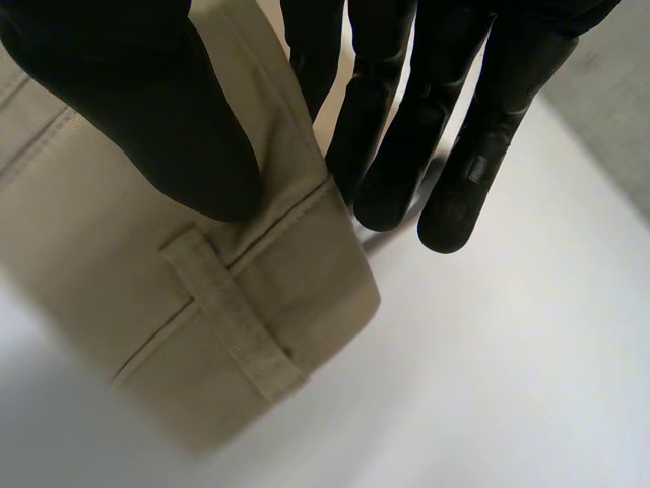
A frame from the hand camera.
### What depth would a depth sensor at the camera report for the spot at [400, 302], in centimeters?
Measured from the camera, the spot at [400, 302] is 25.7 cm away.

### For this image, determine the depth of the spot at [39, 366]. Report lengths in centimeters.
The camera sees the spot at [39, 366] at a depth of 16.4 cm.

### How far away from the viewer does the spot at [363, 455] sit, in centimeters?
In this image, the depth of the spot at [363, 455] is roughly 20.8 cm.

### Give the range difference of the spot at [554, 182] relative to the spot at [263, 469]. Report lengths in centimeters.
The distance from the camera to the spot at [554, 182] minus the distance to the spot at [263, 469] comes out to 27.2 cm.

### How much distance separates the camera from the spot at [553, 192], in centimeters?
The spot at [553, 192] appears at a camera distance of 44.5 cm.

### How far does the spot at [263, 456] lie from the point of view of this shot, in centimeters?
In this image, the depth of the spot at [263, 456] is roughly 18.7 cm.

